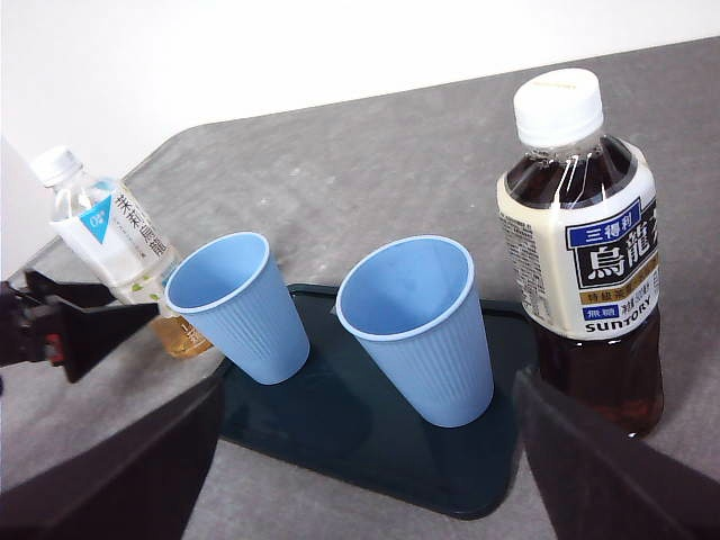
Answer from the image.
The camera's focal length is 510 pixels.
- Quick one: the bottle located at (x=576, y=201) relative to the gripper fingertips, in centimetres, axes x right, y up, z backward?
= (7.7, 5.5, -6.8)
